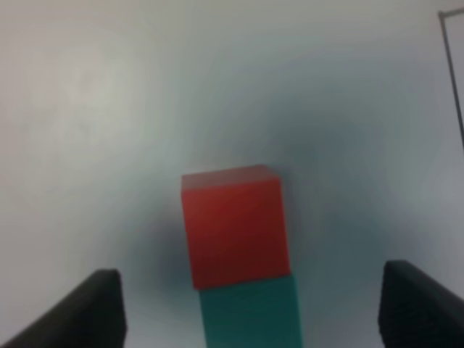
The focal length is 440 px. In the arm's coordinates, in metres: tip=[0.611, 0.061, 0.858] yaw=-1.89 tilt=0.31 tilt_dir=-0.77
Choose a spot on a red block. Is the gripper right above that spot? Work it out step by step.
Red block: pixel (233, 225)
Going straight down, the gripper lands at: (213, 229)
Gap right in the picture ≈ 0.008 m
Gap up in the picture ≈ 0.002 m
Picture right, in the arm's axes = (cos(yaw), sin(yaw)) = (cos(-1.89), sin(-1.89)) = (-0.314, -0.949)
Picture up, in the arm's axes = (-sin(yaw), cos(yaw)) = (0.949, -0.314)
Move = gap right × picture right + gap up × picture up = 0.008 × (-0.314, -0.949) + 0.002 × (0.949, -0.314) = (-0.001, -0.008) m
Goal = tip + move = (0.611, 0.061) + (-0.001, -0.008) = (0.610, 0.053) m
Length of the move = √((-0.001)² + (-0.008)²) = 0.008 m
Lined up (within 0.02 m)? 0.008 < 0.02, so yes
